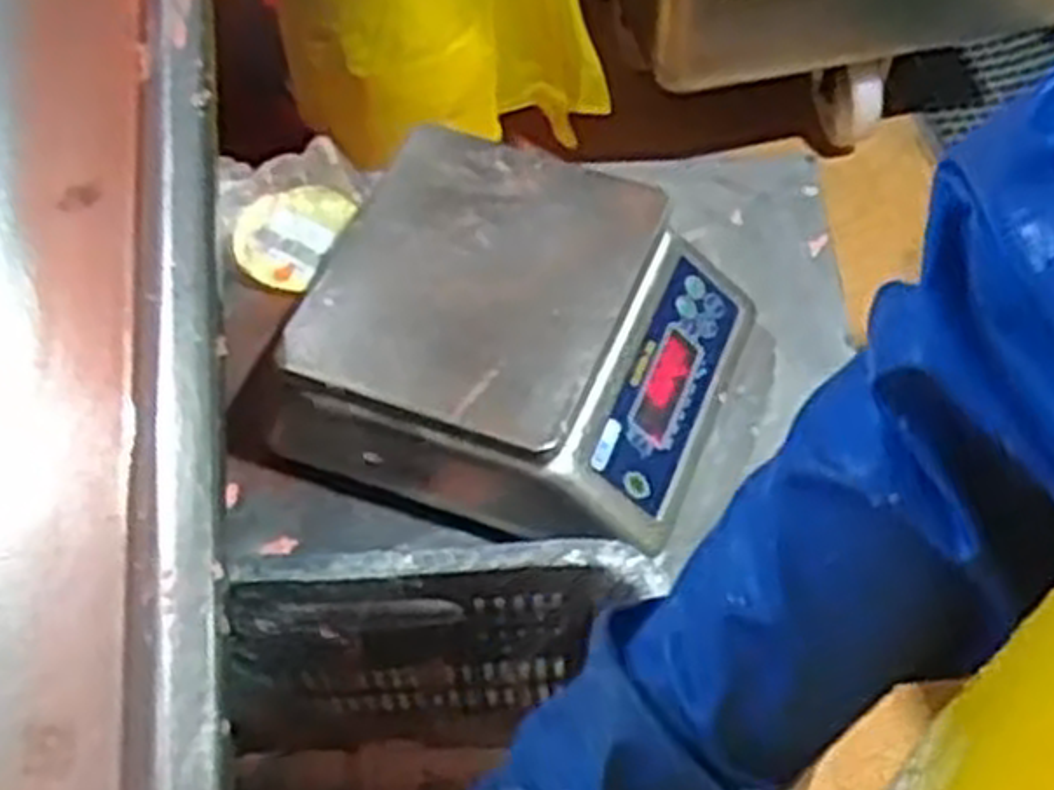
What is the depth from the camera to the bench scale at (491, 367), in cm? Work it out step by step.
Edges: (311, 277), (714, 420)
True span across the view ≈ 28.4 cm
Apparent span = √((714 - 311)² + (420 - 277)²) = 428 px
Focal length ≈ 1320 px
Depth = focal length × true span / apparent span = 1320 × 28.4 / 428 = 87.6 cm
